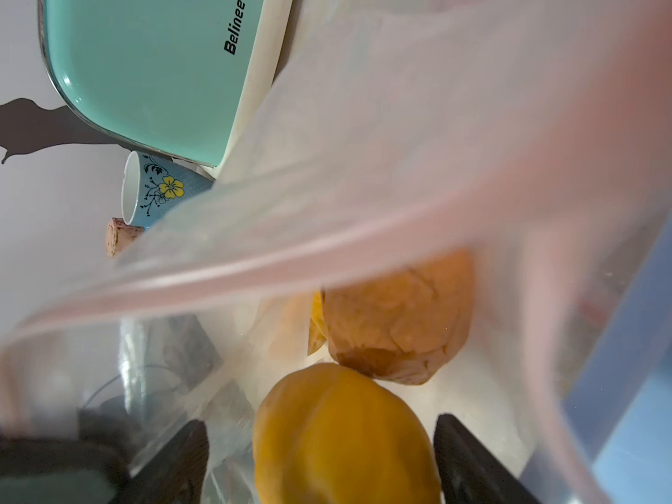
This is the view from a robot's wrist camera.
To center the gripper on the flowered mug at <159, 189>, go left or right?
Left.
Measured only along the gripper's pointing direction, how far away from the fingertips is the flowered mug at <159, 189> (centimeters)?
Approximately 28.0cm.
